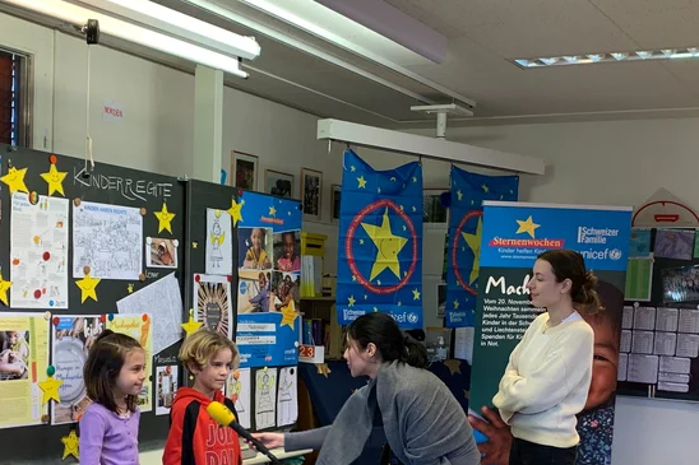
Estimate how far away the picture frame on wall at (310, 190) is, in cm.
607.0
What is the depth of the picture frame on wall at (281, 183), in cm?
571.9
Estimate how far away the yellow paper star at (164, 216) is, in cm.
407.4
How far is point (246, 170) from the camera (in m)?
5.387
